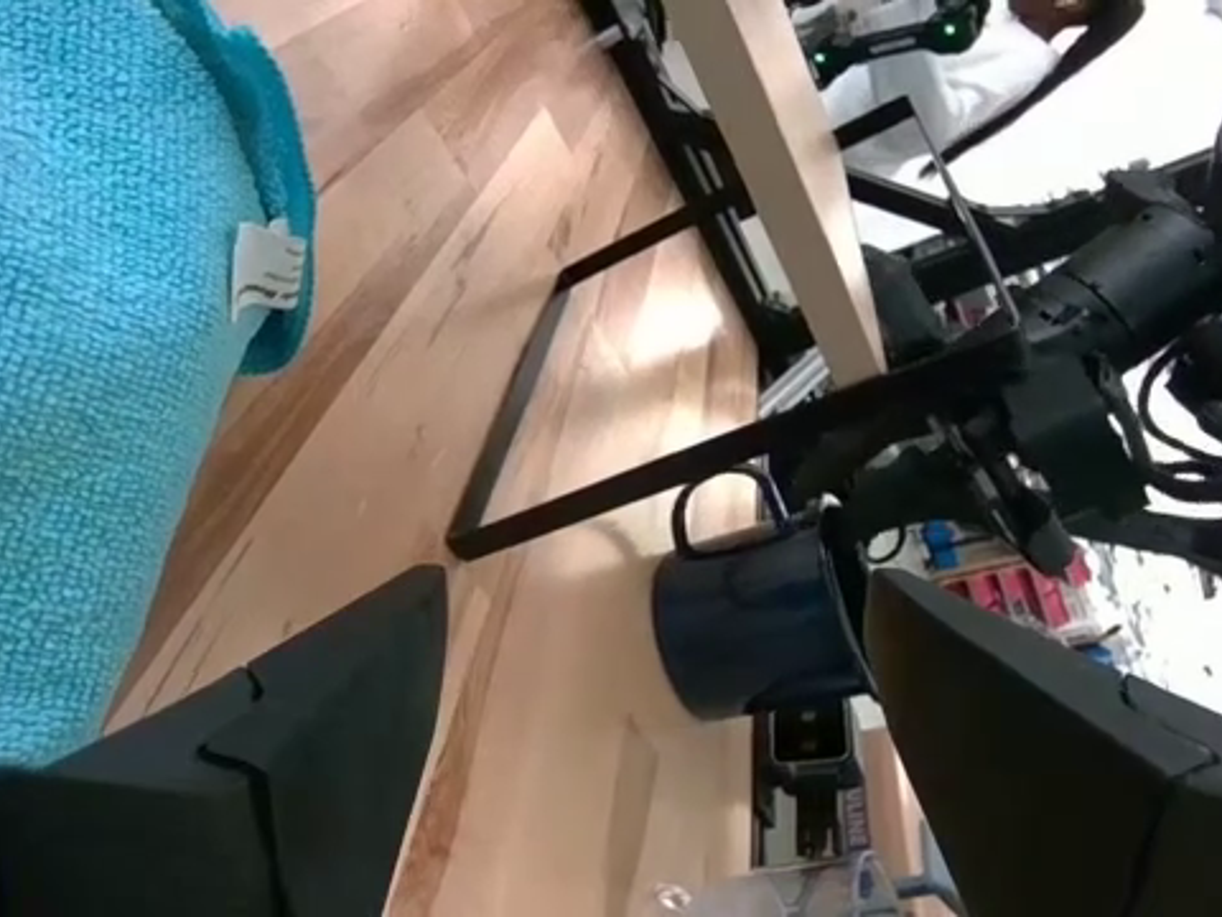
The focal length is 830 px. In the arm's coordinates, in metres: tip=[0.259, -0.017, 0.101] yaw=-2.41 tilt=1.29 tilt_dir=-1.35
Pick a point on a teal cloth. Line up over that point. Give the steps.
Teal cloth: pixel (36, 143)
Going straight down, the gripper lands at: (99, 761)
Error right in the image ≈ -0.073 m
Error up in the image ≈ 0.076 m
Image right, in the arm's axes = (cos(yaw), sin(yaw)) = (cos(-2.41), sin(-2.41)) = (-0.744, -0.668)
Image up, in the arm's axes = (-sin(yaw), cos(yaw)) = (0.668, -0.744)
Move = error right × image right + error up × image up = -0.073 × (-0.744, -0.668) + 0.076 × (0.668, -0.744) = (0.105, -0.008) m
Goal = tip + move = (0.259, -0.017) + (0.105, -0.008) = (0.364, -0.025) m
Length of the move = √(0.105² + (-0.008)²) = 0.105 m
Lined up to begin with (within 0.02 m)? 0.105 ≥ 0.02, so no
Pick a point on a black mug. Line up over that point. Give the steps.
Black mug: pixel (759, 589)
Going straight down, the gripper lands at: (99, 761)
Error right in the image ≈ 0.243 m
Error up in the image ≈ 0.136 m
Image right, in the arm's axes = (cos(yaw), sin(yaw)) = (cos(-2.41), sin(-2.41)) = (-0.744, -0.668)
Image up, in the arm's axes = (-sin(yaw), cos(yaw)) = (0.668, -0.744)
Move = error right × image right + error up × image up = 0.243 × (-0.744, -0.668) + 0.136 × (0.668, -0.744) = (-0.090, -0.264) m
Goal = tip + move = (0.259, -0.017) + (-0.090, -0.264) = (0.169, -0.281) m
Length of the move = √((-0.090)² + (-0.264)²) = 0.279 m
Lined up to begin with (within 0.02 m)? 0.279 ≥ 0.02, so no
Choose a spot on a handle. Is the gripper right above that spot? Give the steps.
Handle: pixel (681, 518)
Going straight down, the gripper lands at: (99, 761)
Error right in the image ≈ 0.259 m
Error up in the image ≈ 0.200 m
Image right, in the arm's axes = (cos(yaw), sin(yaw)) = (cos(-2.41), sin(-2.41)) = (-0.744, -0.668)
Image up, in the arm's axes = (-sin(yaw), cos(yaw)) = (0.668, -0.744)
Move = error right × image right + error up × image up = 0.259 × (-0.744, -0.668) + 0.200 × (0.668, -0.744) = (-0.059, -0.322) m
Goal = tip + move = (0.259, -0.017) + (-0.059, -0.322) = (0.200, -0.339) m
Length of the move = √((-0.059)² + (-0.322)²) = 0.327 m
Lined up (within 0.02 m)? 0.327 ≥ 0.02, so no
